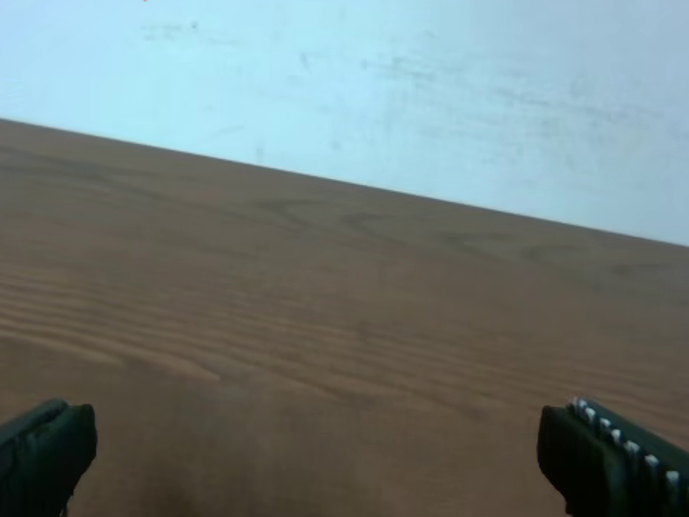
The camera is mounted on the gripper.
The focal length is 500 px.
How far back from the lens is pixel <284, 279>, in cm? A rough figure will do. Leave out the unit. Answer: 42
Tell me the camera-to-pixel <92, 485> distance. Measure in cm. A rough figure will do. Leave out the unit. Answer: 24
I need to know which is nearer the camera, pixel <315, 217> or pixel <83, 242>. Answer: pixel <83, 242>
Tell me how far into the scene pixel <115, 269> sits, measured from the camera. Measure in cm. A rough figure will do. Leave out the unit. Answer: 38
